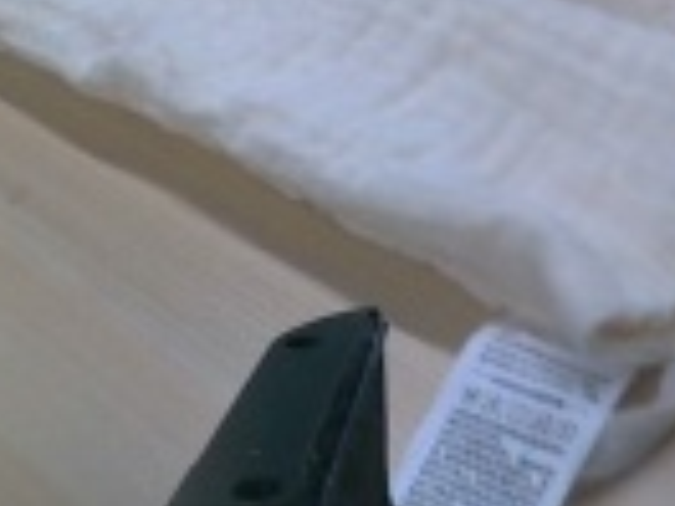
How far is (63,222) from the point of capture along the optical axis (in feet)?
0.889

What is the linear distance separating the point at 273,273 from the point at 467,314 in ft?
0.150

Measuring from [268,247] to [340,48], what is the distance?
0.047 m

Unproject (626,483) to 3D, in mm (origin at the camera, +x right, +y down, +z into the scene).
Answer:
(48, 38, 177)

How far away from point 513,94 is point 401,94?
0.025m

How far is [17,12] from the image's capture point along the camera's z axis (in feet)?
1.019

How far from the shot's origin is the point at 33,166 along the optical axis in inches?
11.45

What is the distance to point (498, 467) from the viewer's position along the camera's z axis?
18.2 cm

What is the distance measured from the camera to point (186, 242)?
253 mm

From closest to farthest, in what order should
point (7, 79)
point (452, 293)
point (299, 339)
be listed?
point (299, 339), point (452, 293), point (7, 79)

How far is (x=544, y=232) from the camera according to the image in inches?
7.56

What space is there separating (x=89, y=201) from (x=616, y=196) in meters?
0.131

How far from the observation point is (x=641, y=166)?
0.652 feet

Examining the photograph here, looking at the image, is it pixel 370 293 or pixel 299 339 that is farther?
pixel 370 293

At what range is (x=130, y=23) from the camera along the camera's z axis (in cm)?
28.7

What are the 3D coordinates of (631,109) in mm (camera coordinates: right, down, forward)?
(56, -27, 206)

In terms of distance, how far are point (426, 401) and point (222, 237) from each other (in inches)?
2.76

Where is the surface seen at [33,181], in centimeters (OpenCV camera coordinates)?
(-7.2, -1.7, 28.6)

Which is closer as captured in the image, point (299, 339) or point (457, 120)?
point (299, 339)

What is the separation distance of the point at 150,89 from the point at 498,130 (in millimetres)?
90

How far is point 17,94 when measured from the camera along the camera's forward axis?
0.316 m

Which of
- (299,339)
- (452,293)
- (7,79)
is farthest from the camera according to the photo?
(7,79)
